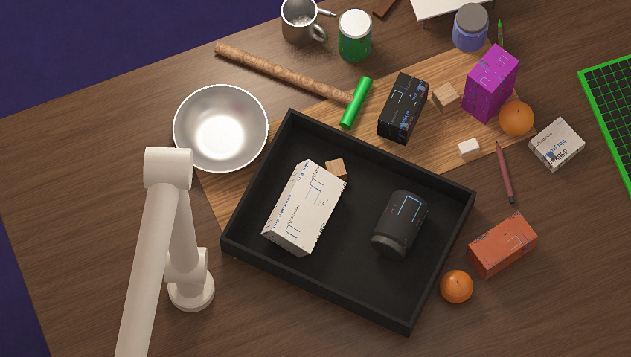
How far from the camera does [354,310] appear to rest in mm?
3436

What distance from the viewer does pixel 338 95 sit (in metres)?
3.587

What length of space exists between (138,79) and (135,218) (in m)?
0.296

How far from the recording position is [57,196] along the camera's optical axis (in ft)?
11.621

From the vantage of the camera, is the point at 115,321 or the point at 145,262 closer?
the point at 145,262

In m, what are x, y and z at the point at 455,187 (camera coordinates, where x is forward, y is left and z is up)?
(3.469, -0.268, -0.016)

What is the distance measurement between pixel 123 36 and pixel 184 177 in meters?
1.702

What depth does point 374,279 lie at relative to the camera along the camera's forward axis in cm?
347.5

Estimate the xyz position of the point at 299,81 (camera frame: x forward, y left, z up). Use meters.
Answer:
(3.599, 0.032, 0.193)

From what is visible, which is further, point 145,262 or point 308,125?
point 308,125

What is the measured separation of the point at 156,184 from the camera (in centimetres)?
290.7

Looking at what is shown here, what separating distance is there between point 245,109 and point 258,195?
17.9 centimetres

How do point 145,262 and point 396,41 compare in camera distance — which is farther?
point 396,41

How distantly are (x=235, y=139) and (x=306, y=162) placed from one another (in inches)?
7.35

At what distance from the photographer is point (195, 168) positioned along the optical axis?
11.680ft

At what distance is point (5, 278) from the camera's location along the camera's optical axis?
169.96 inches

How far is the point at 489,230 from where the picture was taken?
344.2 centimetres
